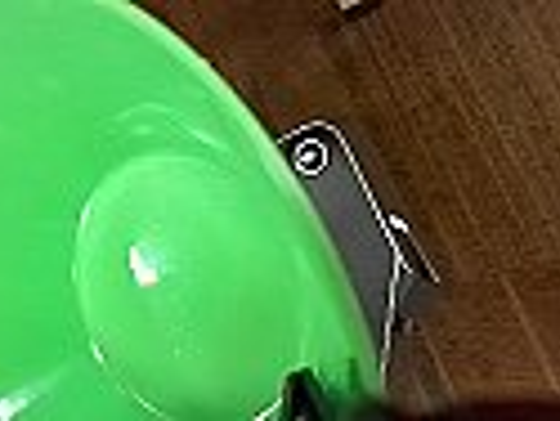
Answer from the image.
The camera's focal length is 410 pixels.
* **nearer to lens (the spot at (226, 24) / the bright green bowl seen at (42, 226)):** The bright green bowl seen at (42, 226)
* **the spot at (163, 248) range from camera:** 16.8 cm
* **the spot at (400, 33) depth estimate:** 84.7 cm
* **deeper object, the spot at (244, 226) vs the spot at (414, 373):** The spot at (414, 373)
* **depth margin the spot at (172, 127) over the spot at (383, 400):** 5.7 cm
